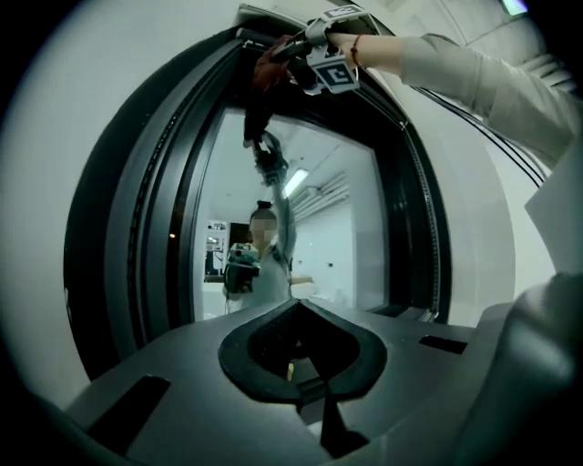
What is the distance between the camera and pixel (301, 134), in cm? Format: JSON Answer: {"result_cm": 160}
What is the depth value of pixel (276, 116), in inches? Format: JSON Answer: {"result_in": 18}
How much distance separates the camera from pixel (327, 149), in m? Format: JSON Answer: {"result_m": 1.90}
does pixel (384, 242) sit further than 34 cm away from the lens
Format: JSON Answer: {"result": true}
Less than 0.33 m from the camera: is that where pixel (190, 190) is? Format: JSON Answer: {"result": true}
